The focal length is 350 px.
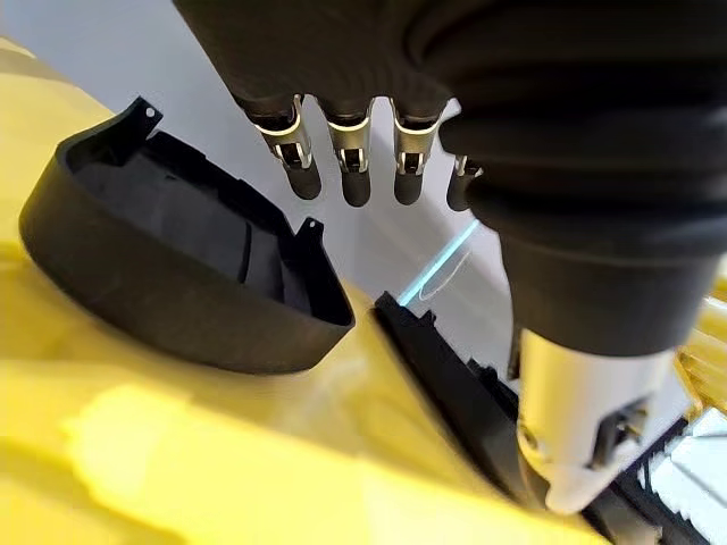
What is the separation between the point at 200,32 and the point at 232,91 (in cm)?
1.9

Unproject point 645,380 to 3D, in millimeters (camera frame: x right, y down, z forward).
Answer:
(50, 16, 65)

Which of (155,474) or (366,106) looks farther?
(366,106)

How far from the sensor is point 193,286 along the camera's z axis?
117 millimetres

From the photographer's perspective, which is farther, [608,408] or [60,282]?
[60,282]

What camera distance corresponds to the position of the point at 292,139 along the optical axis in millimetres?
143

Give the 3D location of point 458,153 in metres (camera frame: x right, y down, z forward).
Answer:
(0.016, -0.026, 0.065)

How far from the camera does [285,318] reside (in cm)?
13.6

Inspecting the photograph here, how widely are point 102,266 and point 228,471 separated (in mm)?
74

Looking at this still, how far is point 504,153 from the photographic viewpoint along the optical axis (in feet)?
0.18

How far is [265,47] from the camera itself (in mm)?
71

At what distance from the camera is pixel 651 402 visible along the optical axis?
0.231ft

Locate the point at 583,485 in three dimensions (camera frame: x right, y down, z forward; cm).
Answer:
(4.8, 4.3, 8.0)

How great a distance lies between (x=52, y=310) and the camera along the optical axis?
0.11 m

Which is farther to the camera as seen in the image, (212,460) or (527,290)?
(212,460)

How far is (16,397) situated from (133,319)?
0.04 meters

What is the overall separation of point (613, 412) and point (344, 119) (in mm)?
139

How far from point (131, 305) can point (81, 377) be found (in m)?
0.03

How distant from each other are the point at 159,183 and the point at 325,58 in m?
0.22

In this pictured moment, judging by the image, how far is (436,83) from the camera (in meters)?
0.06

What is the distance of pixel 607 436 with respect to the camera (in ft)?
0.24
